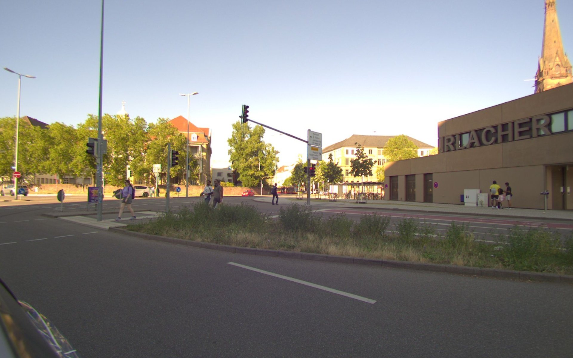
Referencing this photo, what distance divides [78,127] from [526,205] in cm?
8103

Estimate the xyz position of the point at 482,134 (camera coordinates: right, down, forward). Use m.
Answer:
(15.96, -3.38, 23.72)

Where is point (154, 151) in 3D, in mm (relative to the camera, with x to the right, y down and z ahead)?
(-29370, -5868, 68607)

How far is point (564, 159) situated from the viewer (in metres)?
18.0

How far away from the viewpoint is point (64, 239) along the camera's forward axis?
8.35 metres

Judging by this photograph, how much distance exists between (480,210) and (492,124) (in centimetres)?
776

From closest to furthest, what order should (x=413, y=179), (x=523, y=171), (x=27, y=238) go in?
1. (x=27, y=238)
2. (x=523, y=171)
3. (x=413, y=179)

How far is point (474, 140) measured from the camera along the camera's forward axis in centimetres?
2426

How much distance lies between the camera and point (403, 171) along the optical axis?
33.3 meters

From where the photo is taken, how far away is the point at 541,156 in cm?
1924

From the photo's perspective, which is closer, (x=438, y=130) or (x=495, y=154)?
(x=495, y=154)

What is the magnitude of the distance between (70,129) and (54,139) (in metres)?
6.60

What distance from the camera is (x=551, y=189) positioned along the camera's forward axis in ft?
61.9

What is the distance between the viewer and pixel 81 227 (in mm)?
10740

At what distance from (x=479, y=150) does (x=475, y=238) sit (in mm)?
20449

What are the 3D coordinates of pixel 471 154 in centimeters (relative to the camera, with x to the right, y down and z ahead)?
(1558, -183, 2443)

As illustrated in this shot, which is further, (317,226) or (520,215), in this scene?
(520,215)

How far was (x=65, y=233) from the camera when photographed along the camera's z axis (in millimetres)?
9347

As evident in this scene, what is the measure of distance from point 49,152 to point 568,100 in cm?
9710

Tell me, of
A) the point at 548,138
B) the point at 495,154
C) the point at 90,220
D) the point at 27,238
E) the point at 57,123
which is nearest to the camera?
the point at 27,238

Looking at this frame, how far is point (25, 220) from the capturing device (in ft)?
42.6

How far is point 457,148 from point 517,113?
17.9 ft

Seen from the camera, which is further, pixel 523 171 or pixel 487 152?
pixel 487 152
